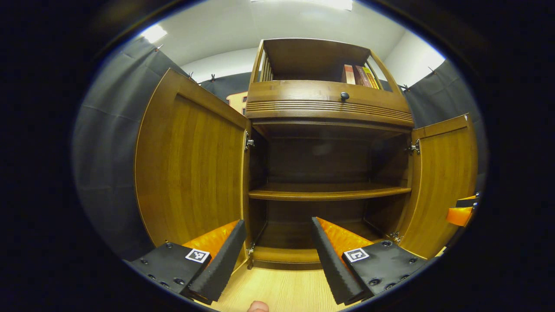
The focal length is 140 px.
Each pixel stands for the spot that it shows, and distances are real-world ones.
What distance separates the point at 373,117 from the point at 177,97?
470mm

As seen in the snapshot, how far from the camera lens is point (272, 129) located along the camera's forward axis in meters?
0.478

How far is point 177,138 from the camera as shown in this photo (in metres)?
0.152

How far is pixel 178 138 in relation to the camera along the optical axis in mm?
154

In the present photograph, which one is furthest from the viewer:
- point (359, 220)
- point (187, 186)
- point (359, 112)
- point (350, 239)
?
point (359, 220)

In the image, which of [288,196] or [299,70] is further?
[299,70]

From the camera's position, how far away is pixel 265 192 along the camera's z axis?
40.6 cm

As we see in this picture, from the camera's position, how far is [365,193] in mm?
344

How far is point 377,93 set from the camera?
327mm

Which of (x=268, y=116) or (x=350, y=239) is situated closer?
(x=350, y=239)

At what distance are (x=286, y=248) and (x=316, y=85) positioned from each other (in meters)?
0.698

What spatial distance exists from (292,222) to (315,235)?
26.38 inches

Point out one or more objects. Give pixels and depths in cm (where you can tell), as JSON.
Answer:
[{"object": "cabinet", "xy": [325, 182]}, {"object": "knob", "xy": [344, 96], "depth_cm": 33.2}]

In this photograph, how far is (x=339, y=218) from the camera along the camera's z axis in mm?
678

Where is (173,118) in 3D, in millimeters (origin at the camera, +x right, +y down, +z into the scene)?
(-135, -58, 139)

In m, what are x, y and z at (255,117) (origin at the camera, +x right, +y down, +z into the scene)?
(-0.059, -0.131, 0.376)

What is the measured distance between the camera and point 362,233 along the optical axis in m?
0.477

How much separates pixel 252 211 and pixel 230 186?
0.564 feet
